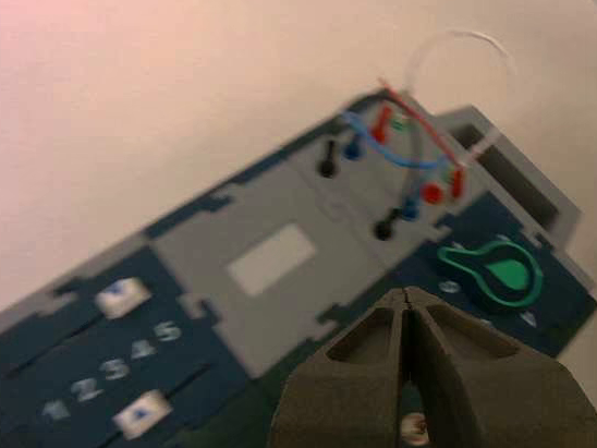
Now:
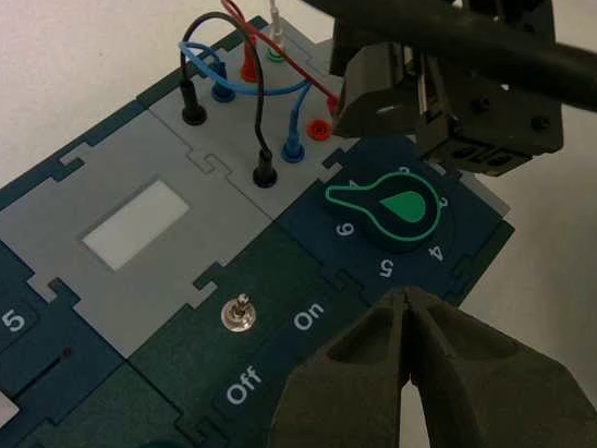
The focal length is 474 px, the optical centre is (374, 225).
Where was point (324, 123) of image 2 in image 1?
[437, 188]
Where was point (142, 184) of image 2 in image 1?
[279, 224]
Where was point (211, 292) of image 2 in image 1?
[331, 330]
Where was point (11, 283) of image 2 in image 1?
[169, 298]
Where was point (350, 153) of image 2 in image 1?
[458, 218]
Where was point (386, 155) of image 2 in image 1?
[488, 223]
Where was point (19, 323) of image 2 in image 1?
[169, 334]
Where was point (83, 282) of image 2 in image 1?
[224, 305]
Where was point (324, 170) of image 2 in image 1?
[434, 231]
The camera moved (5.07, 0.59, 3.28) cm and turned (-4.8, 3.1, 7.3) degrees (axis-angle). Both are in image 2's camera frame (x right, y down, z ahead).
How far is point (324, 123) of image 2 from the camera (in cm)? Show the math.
Match in image 1: (437, 188)
Lens distortion: small
Without the rotation = (437, 188) rotated by (4.8, -3.1, -7.3) degrees = (404, 142)
Parallax in x = 404 - 324 = 80 px
Pixels from centre = 404 - 374 = 30 px
Depth = (focal length * move right - pixels from centre * move ahead) / parallax = (474 * 5.07 - 30 * 3.28) / 80 = (2403.18 - 98.4) / 80 = 2304.78 / 80 = 28.8 cm
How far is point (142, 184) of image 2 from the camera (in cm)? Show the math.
Match in image 1: (279, 224)
Lens distortion: small
Without the rotation = (279, 224) rotated by (4.8, -3.1, -7.3) degrees = (250, 198)
Parallax in x = 250 - 142 = 108 px
Pixels from centre = 250 - 374 = -124 px
Depth = (focal length * move right - pixels from centre * move ahead) / parallax = (474 * 5.07 - (-124) * 3.28) / 108 = (2403.18 - (-406.72)) / 108 = 2809.9 / 108 = 26.0 cm
